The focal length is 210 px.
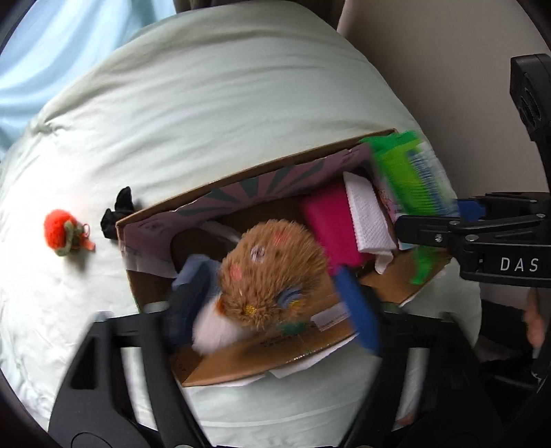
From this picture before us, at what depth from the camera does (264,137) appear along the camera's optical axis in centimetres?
29.5

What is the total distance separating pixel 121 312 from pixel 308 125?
405 mm

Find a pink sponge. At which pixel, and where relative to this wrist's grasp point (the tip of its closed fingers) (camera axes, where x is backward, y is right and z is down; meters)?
(331, 224), offset (-0.098, 0.061, -0.022)

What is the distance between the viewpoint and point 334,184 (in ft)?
0.811

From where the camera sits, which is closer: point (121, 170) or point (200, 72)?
point (121, 170)

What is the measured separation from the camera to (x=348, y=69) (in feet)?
1.110

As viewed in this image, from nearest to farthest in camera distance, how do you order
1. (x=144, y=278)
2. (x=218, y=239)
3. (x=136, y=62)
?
(x=144, y=278), (x=218, y=239), (x=136, y=62)

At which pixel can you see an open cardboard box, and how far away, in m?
[227,179], 0.179 m

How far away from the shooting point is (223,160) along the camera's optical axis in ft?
0.932

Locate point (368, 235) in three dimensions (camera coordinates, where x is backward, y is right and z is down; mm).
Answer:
(-210, 98, 24)

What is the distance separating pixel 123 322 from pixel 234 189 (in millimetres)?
152

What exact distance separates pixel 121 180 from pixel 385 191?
1.281ft

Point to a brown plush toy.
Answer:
(272, 272)

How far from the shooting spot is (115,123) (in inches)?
11.26

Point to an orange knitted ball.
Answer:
(61, 233)

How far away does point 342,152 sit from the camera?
202 mm

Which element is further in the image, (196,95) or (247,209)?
(196,95)

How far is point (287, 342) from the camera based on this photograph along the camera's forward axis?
175 mm

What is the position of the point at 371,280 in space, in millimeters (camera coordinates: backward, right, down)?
(-225, 113, 80)

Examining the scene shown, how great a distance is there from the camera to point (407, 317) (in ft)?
0.220

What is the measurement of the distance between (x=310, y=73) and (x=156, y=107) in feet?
0.929

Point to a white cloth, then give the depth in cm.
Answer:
(368, 217), 22.5 cm
